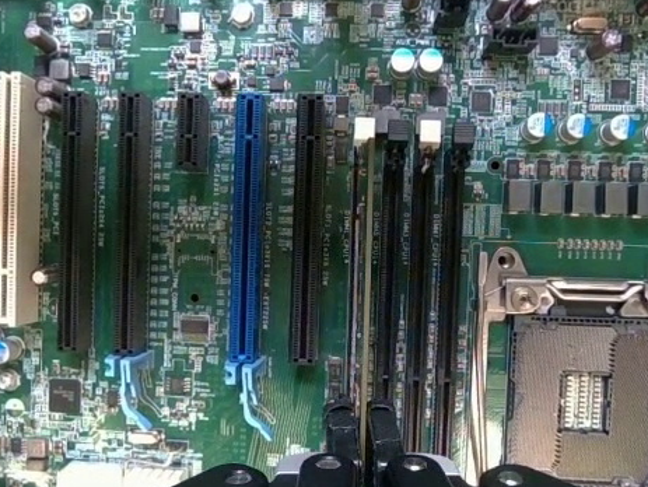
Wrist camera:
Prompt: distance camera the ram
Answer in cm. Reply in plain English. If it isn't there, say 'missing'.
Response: That's 18.3 centimeters.

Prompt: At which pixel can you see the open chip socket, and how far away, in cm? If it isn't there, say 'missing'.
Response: column 588, row 386, 18.5 centimeters

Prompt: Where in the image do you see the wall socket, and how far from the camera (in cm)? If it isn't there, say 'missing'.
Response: missing

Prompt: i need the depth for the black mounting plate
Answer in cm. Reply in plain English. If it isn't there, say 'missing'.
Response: missing

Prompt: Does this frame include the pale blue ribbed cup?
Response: Nope.

